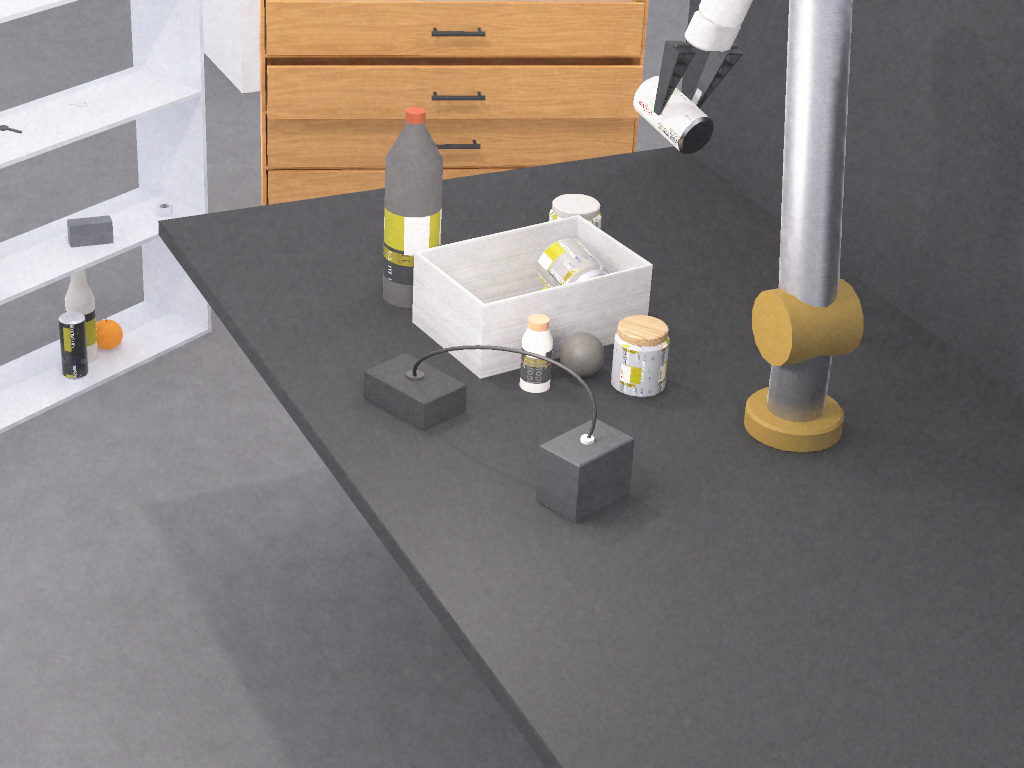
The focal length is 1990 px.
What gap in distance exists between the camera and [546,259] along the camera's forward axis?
3.023 m

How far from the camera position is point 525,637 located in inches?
93.16

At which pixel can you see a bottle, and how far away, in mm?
(541,344), 2845 mm

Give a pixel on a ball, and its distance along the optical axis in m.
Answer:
(582,353), 2.887 m

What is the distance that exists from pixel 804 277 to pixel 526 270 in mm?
584

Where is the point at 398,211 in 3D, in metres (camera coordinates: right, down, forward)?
(-0.173, -0.262, 3.020)

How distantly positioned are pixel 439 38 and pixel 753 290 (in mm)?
1379

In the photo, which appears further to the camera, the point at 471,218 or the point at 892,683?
the point at 471,218

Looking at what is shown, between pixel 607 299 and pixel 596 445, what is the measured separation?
1.448 feet

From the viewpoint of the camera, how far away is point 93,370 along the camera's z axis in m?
4.115

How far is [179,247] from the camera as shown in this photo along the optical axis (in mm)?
3242

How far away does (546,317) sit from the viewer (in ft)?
9.358

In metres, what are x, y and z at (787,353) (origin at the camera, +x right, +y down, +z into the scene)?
(0.374, -0.041, 2.695)

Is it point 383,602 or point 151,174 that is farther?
point 151,174

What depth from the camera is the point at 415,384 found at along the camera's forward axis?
2.793m

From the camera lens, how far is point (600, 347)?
2902mm

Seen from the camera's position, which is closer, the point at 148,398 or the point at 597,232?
the point at 597,232

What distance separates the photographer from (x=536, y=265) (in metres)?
3.135

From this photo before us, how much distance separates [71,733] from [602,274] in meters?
1.104
